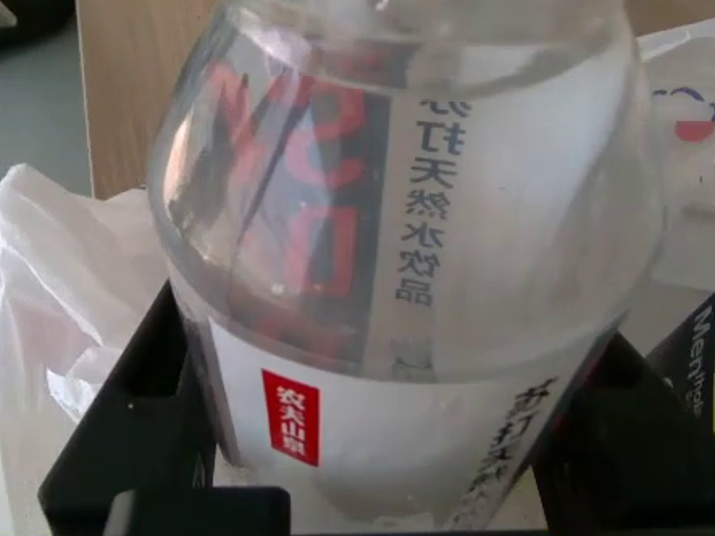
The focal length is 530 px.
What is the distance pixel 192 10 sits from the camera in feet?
1.348

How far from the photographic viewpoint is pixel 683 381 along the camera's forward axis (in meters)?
0.145

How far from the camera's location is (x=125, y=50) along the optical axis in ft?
1.236

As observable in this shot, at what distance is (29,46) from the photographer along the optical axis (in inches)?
59.33

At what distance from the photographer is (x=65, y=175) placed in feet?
3.964

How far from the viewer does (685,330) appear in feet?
0.501

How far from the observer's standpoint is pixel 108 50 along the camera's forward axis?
14.79 inches

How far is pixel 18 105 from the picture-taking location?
1.350 meters

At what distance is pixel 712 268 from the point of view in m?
0.224
